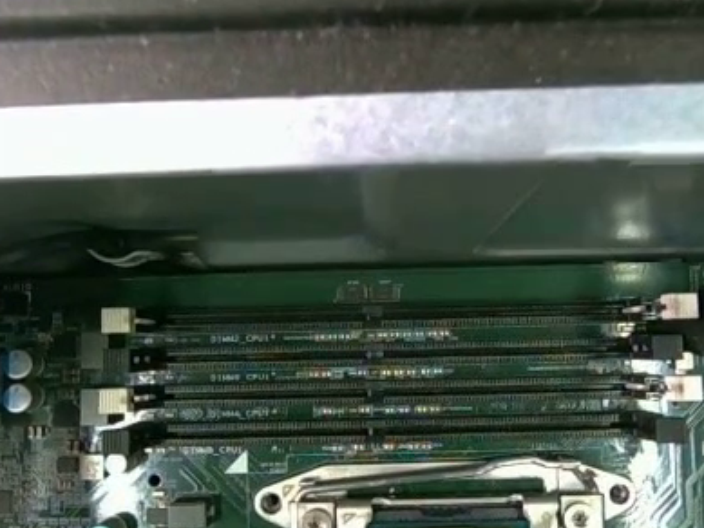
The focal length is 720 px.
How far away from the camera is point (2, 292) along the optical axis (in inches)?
7.96

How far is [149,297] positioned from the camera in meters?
0.200

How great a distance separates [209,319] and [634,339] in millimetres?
115

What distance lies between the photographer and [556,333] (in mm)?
193

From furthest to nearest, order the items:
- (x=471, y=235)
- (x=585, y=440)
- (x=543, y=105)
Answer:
(x=585, y=440) > (x=471, y=235) > (x=543, y=105)

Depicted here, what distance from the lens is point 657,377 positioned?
7.17 inches

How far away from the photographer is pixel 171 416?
19.4 centimetres

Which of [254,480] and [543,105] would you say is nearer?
[543,105]

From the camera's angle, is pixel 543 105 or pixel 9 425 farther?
pixel 9 425

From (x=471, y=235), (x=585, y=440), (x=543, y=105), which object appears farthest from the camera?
(x=585, y=440)

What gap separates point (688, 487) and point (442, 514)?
0.223ft

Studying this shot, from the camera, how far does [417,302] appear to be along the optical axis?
0.197 m

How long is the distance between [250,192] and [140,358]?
7.9 centimetres

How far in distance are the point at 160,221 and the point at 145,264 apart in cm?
3.7

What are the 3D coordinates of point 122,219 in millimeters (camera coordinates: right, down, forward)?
(-49, -9, 155)

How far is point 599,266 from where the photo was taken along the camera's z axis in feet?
0.641

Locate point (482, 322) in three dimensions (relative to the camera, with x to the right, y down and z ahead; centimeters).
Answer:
(3.6, 1.6, 19.5)

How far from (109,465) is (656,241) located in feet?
0.503

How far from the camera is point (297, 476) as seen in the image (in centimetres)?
19.2

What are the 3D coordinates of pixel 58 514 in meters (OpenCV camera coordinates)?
(-0.081, 0.069, 0.195)

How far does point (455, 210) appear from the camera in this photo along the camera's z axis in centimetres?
13.8

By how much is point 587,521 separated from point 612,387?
3.6 cm

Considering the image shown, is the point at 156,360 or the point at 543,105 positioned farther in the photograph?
the point at 156,360
